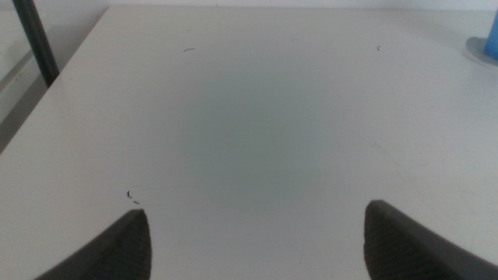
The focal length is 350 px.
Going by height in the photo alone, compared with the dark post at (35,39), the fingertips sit lower.
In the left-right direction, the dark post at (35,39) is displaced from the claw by 235 millimeters to the left.
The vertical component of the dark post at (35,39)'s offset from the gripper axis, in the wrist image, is 31 millimeters up.
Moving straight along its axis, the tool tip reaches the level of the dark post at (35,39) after 302 millimeters.
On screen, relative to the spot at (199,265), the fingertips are higher.
